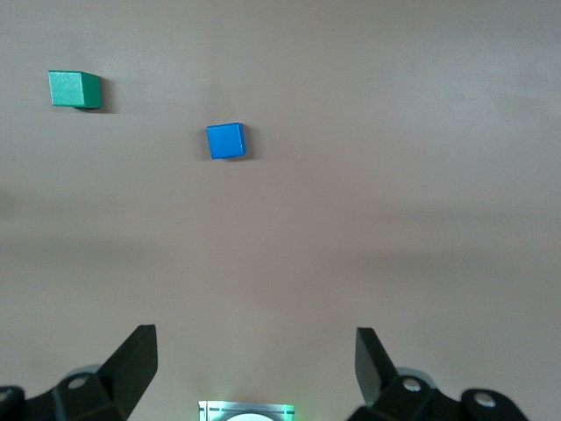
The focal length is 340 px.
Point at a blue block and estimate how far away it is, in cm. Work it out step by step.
Location: (226, 142)
Edges: (209, 143), (244, 138)
Size in the image = sqrt((244 - 209)^2 + (143 - 138)^2) = 35 px
Physical size: about 5.3 cm
Depth = focal length * physical size / size in the image = 340 * 5.3 / 35 = 51.5 cm
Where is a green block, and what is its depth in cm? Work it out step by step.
Location: (76, 89)
Edges: (74, 71), (74, 106)
Size in the image = 106 - 71 = 35 px
Physical size: about 4.9 cm
Depth = focal length * physical size / size in the image = 340 * 4.9 / 35 = 47.6 cm
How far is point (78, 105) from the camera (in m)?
0.495
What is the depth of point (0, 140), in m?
0.559
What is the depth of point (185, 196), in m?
0.582
